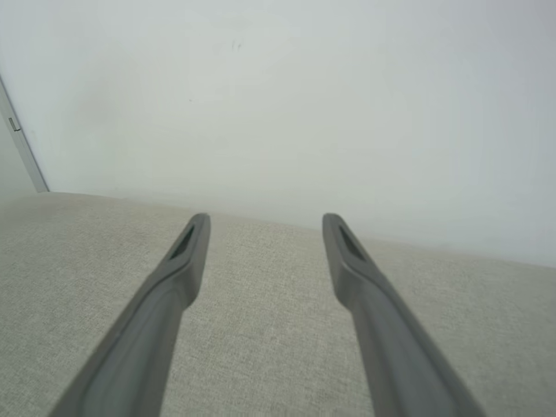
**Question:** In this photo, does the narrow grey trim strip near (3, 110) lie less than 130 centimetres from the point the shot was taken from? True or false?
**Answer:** true

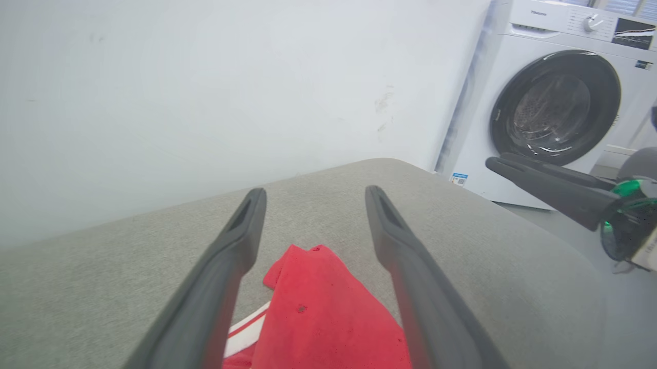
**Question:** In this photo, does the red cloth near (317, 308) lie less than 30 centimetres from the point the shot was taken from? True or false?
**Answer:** true

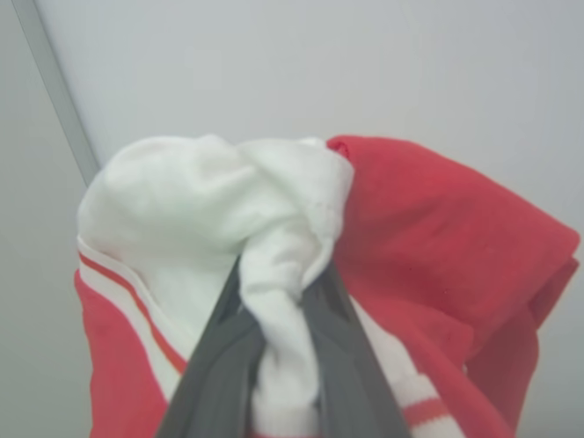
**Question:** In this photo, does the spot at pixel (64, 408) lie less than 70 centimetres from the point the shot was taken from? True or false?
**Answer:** true

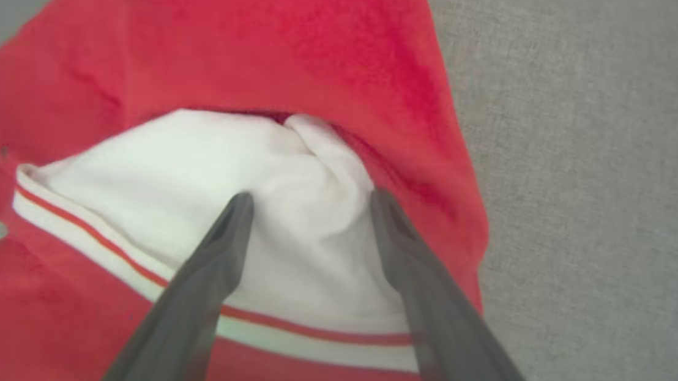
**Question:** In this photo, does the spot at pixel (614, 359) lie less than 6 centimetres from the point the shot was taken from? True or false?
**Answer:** false

